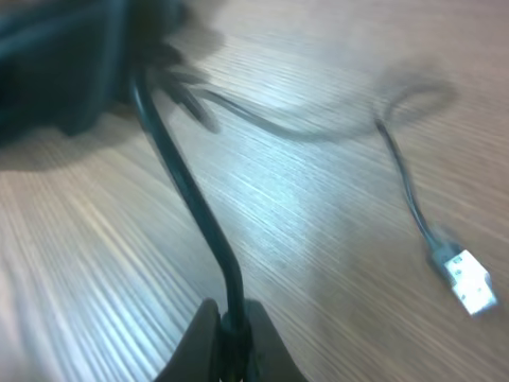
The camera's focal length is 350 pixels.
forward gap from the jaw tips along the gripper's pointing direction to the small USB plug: 5.3 cm
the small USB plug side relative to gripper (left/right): right
